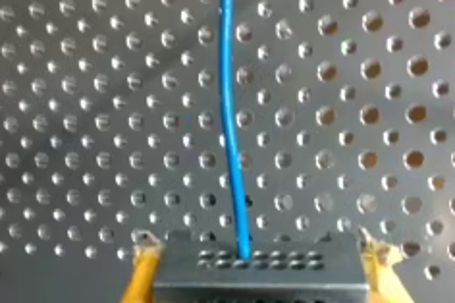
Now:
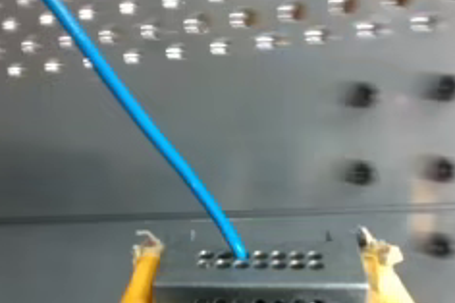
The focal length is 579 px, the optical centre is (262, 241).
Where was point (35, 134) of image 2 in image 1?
out of view
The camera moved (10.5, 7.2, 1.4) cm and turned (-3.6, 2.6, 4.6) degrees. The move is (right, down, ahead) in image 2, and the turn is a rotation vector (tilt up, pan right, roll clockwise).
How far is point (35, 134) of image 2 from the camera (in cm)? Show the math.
Match in image 1: out of view, so can't triangulate
Estimated depth ~ 27.8 cm
